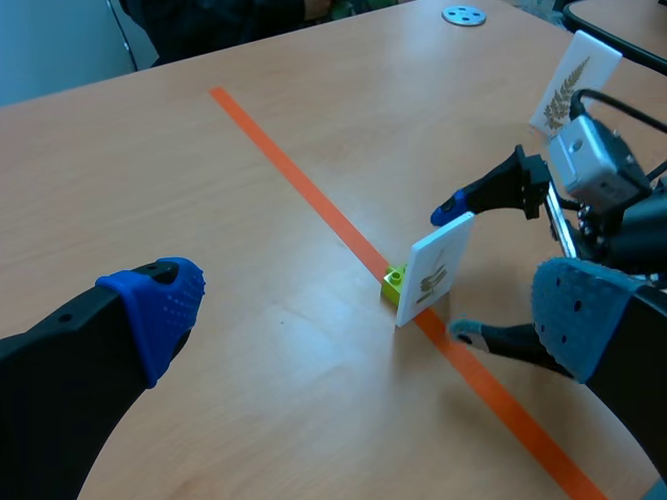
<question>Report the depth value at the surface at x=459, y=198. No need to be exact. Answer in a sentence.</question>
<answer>From where the picture was taken, the surface at x=459, y=198 is about 32 centimetres away.</answer>
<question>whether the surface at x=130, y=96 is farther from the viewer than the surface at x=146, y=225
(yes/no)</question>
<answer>Yes</answer>
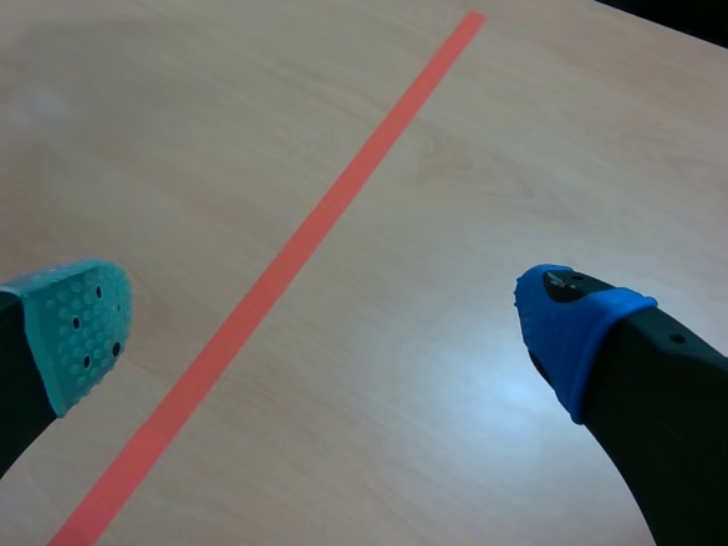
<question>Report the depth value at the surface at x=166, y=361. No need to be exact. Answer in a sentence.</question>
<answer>From where the picture was taken, the surface at x=166, y=361 is about 31 centimetres away.</answer>
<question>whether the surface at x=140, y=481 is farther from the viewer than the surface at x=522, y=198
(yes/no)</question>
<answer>No</answer>
